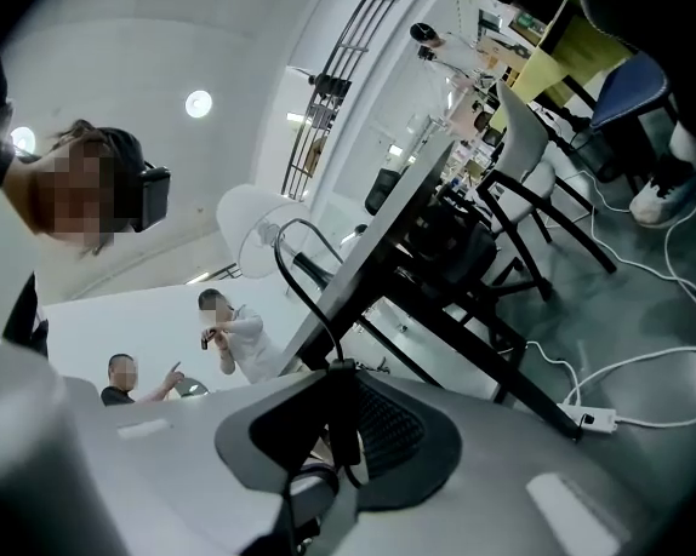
The point at (318, 320) lies at roughly 19.7 centimeters from the camera.
The segment joining the point at (514, 262) and the point at (331, 288) has a length of 129.5 centimeters.
Measured in 3D, the distance from the point at (334, 139) to the point at (274, 324) is 306.6 centimeters.
The distance between the camera and the point at (334, 139) comes out to 271.3 centimeters.
The camera is separated from the point at (331, 288) by 18.1 centimeters.
Measured in 3D, the distance from the point at (423, 223) to the point at (336, 199) is 256.5 centimeters.
